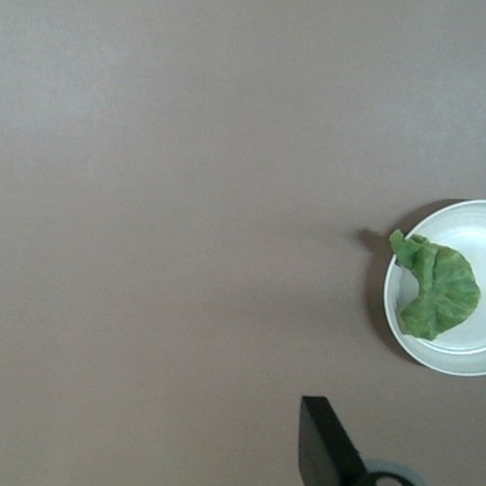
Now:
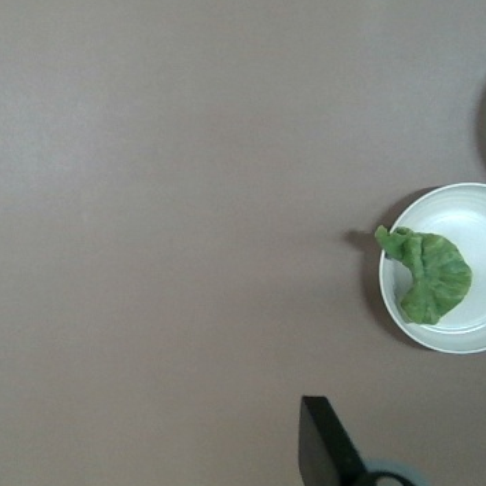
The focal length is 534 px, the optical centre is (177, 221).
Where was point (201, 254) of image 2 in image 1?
[204, 226]
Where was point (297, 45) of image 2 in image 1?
[347, 23]
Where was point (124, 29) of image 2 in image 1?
out of view
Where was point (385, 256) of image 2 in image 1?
[395, 261]
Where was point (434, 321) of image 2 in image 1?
[431, 337]
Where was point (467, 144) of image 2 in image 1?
out of view
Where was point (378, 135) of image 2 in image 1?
[413, 134]
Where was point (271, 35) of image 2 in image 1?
[321, 6]
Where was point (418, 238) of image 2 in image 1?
[433, 249]
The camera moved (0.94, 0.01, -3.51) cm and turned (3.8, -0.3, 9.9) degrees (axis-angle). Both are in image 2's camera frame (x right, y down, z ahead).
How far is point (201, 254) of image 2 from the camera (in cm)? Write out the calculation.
Match in image 1: (204, 226)
Lens distortion: small
Corrected for the turn = (204, 226) rotated by (-3.8, 0.3, -9.9) degrees = (210, 256)
Disparity in x = 210 - 201 = 9 px, too small to triangulate
Depth by eye ≈ 63.3 cm
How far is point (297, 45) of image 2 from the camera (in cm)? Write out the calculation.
Match in image 1: (347, 23)
Lens distortion: small
Corrected for the turn = (347, 23) rotated by (-3.8, 0.3, -9.9) degrees = (313, 36)
Disparity in x = 313 - 297 = 16 px
Pixels from centre = 313 - 177 = 136 px
Depth = (focal length × move right - pixels from centre × move ahead) / disparity = (534 × 0.94 - 136 × (-3.51)) / 16 = (501.96 - (-477.36)) / 16 = 979.32 / 16 = 61.2 cm
